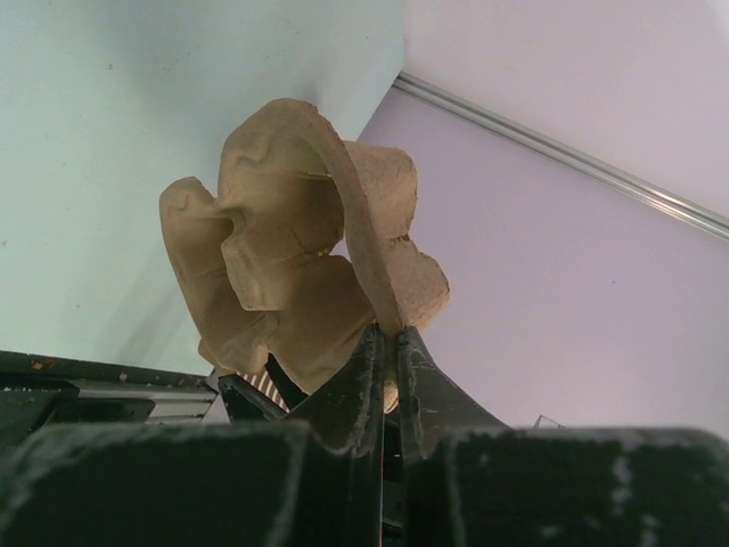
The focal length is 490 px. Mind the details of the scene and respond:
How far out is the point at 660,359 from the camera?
0.861 meters

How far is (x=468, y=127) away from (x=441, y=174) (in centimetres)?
12.2

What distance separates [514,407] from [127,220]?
2.274 ft

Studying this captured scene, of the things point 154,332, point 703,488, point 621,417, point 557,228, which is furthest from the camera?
point 557,228

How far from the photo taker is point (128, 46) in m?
0.409

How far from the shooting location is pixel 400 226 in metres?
0.157

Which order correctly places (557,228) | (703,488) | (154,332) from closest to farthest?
(703,488) → (154,332) → (557,228)

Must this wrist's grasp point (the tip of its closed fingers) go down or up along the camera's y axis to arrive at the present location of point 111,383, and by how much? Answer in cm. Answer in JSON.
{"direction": "down", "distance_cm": 11.8}

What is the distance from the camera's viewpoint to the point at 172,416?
810 mm

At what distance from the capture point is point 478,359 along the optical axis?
896 mm

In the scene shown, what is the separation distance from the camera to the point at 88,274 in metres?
0.494

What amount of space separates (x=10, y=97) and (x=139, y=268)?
0.238 meters

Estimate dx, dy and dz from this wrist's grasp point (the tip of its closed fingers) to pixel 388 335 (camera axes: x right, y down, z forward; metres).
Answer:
(-0.002, -0.001, -0.015)

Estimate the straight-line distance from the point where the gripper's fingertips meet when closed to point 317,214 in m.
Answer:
0.062

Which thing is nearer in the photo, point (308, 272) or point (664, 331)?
point (308, 272)

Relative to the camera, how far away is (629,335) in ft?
2.877

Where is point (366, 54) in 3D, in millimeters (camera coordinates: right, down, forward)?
(4, -360, 804)

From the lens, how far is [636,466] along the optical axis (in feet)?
0.101

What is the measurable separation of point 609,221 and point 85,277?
87.6 cm

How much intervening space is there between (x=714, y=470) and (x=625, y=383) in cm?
96.2

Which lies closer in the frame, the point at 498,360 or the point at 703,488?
the point at 703,488

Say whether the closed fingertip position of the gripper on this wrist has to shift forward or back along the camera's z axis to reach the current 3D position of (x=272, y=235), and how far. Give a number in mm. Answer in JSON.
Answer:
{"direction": "forward", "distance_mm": 37}

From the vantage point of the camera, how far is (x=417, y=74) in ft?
3.274

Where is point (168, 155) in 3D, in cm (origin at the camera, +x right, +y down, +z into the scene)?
(-19.9, -12.0, 51.2)

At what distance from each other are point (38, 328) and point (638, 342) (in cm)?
90.7

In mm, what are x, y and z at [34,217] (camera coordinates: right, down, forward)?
(-266, -46, 411)
